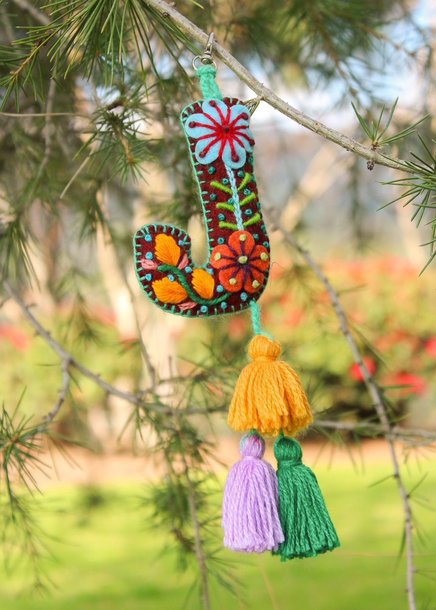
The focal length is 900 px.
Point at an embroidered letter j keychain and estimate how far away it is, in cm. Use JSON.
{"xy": [225, 293], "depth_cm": 42.7}
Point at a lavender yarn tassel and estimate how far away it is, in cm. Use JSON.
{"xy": [252, 501], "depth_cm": 39.9}
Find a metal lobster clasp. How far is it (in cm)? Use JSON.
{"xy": [205, 53], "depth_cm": 41.2}
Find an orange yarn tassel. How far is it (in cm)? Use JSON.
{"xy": [269, 392], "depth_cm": 39.9}
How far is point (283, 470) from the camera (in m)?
0.417
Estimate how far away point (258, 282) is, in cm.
43.1
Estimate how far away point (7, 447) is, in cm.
45.7
